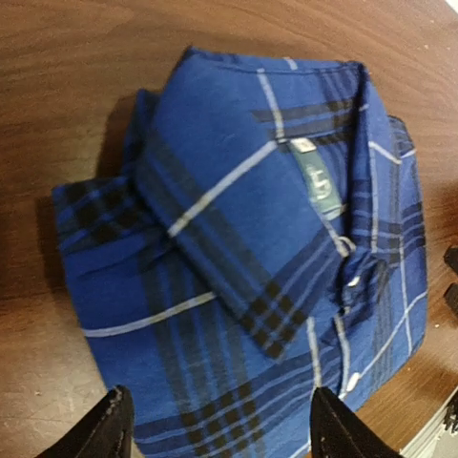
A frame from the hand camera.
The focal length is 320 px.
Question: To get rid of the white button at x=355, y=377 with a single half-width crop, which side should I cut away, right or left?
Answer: Right.

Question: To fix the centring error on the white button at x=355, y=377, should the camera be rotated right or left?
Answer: Right.

